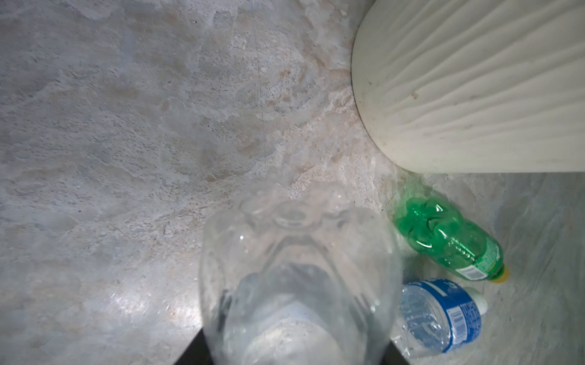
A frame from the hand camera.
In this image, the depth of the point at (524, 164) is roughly 15.5 centimeters.
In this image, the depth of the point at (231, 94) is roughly 19.4 centimeters.
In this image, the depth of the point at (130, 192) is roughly 16.7 centimeters.
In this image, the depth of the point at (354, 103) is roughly 23.9 centimeters.
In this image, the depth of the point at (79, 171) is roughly 15.7 centimeters.
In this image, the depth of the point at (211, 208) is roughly 18.7 centimeters.
